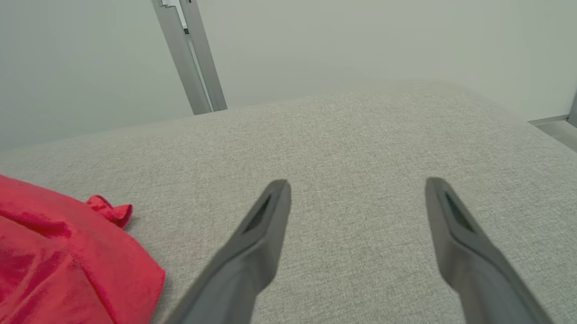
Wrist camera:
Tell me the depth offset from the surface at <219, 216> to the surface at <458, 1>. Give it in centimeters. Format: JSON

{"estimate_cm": 42.1}

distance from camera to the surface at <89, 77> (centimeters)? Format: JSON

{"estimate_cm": 73.1}

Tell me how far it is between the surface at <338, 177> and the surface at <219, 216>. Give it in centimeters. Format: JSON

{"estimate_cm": 10.5}

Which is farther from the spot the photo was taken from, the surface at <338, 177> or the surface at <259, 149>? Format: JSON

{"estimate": "surface at <259, 149>"}

